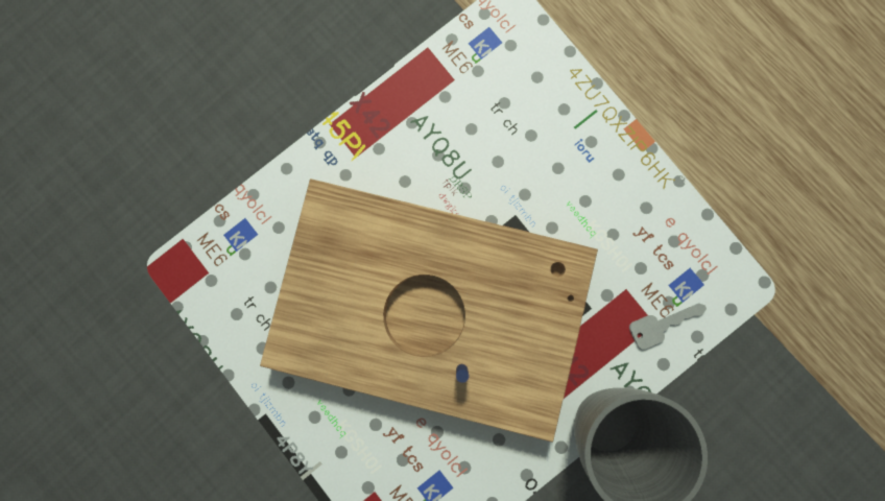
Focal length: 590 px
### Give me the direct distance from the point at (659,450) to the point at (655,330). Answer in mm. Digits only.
75

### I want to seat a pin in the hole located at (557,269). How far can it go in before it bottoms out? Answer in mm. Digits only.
10

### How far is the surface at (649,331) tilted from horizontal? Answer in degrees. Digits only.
0

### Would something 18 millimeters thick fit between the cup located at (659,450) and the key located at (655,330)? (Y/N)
Y

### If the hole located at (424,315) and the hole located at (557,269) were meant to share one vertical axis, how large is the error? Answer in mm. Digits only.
87

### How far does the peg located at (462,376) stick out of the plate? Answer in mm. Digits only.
26

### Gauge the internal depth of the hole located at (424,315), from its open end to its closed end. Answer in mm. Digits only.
14

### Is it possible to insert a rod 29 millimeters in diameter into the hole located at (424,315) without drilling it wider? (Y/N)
Y

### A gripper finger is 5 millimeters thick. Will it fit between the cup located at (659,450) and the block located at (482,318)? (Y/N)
Y

